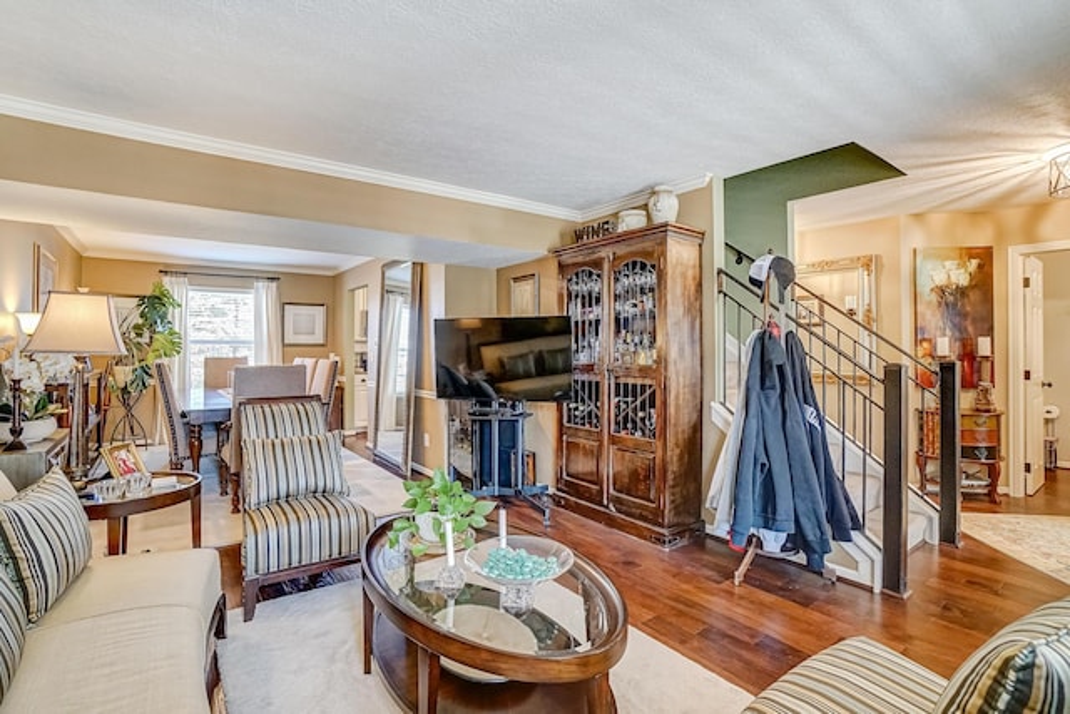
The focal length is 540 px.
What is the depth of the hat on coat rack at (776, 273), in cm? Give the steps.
Edge pixels: (779, 254), (779, 302)
Actual size ≈ 28.0 cm
Apparent size = 302 − 254 = 48 px
Distance from the camera = focal length × actual size ÷ apparent size = 540 × 28.0 ÷ 48 = 315.0 cm
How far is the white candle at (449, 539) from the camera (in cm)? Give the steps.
Edge pixels: (447, 518), (451, 567)
Actual size ≈ 18.1 cm
Apparent size = √((451 − 447)² + (567 − 518)²) = 49 px
Distance from the camera = focal length × actual size ÷ apparent size = 540 × 18.1 ÷ 49 = 199.5 cm
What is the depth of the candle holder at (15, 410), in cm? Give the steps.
Edge pixels: (15, 378), (15, 451)
Actual size ≈ 35.6 cm
Apparent size = 451 − 378 = 73 px
Distance from the camera = focal length × actual size ÷ apparent size = 540 × 35.6 ÷ 73 = 263.3 cm
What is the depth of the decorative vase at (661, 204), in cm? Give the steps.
Edge pixels: (663, 185), (663, 223)
Actual size ≈ 26.2 cm
Apparent size = 223 − 185 = 38 px
Distance from the camera = focal length × actual size ÷ apparent size = 540 × 26.2 ÷ 38 = 372.3 cm
